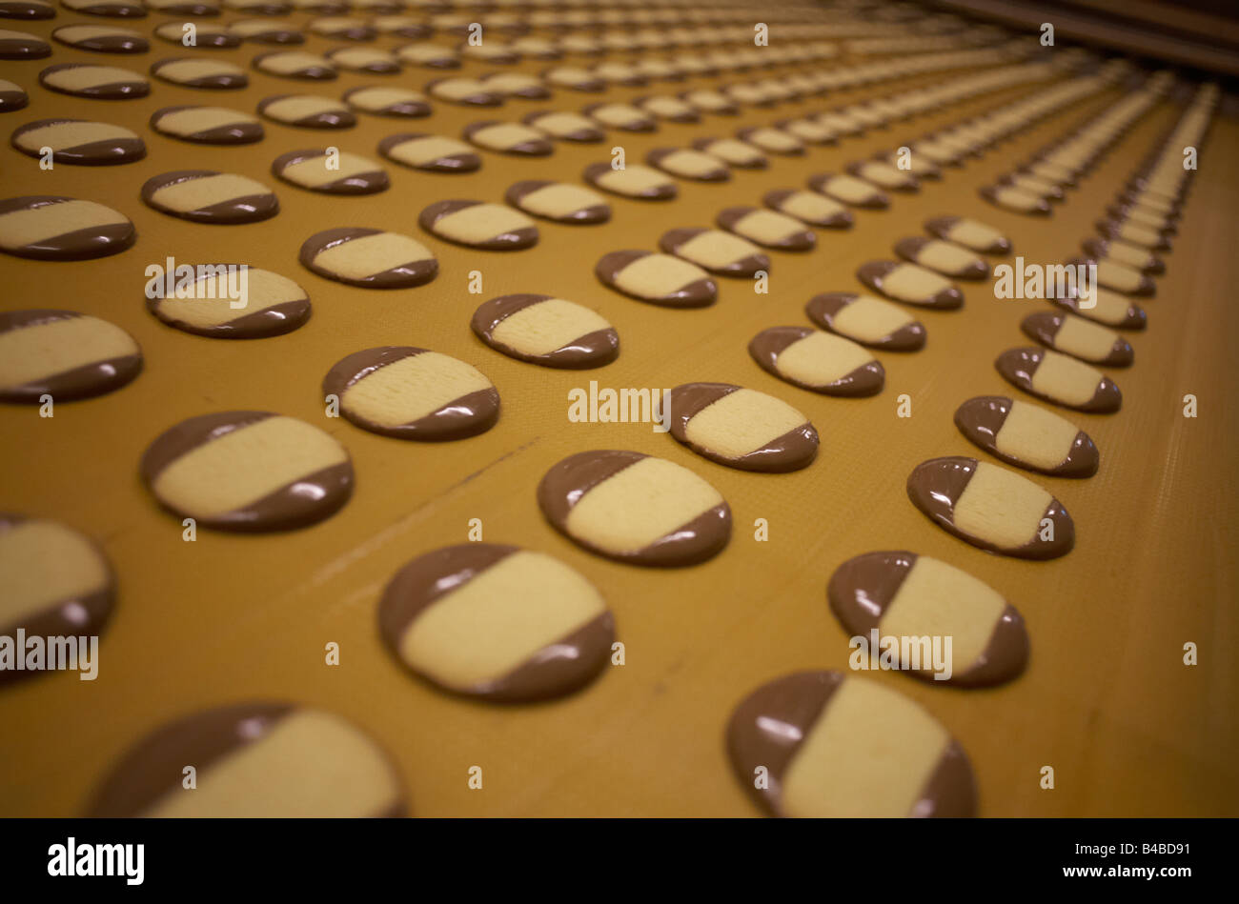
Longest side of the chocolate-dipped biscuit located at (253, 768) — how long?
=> 6.0cm
